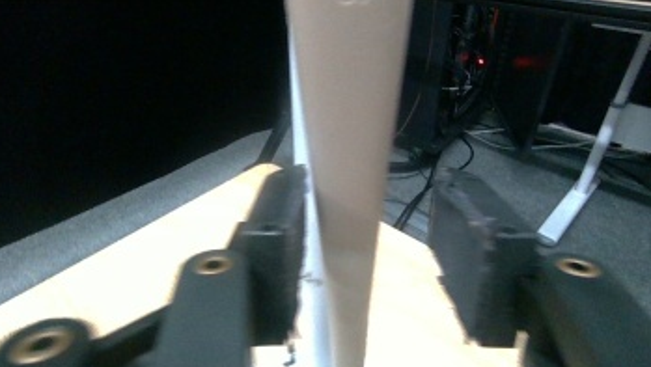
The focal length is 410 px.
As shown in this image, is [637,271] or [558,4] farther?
[637,271]

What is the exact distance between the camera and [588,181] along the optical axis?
142.1 centimetres

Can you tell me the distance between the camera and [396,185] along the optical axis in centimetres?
155.8

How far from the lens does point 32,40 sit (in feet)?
3.67

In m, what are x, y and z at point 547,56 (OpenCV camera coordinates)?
(0.819, -0.468, 1.475)

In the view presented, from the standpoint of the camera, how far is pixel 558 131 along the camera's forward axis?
1809 mm

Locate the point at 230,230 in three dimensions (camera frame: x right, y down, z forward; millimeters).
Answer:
(-130, 64, 558)

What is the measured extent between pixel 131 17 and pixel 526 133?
4.997 feet

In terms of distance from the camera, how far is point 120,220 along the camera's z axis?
1.45 metres

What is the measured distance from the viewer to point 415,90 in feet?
5.25

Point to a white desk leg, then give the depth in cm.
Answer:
(590, 172), 141.5 cm

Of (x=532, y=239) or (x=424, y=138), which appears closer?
(x=532, y=239)

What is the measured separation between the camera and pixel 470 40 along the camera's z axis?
1745 millimetres

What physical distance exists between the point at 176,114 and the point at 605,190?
1622 mm

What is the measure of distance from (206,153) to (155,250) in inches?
48.40

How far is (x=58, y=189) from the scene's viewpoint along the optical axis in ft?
4.35

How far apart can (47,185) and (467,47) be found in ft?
5.51
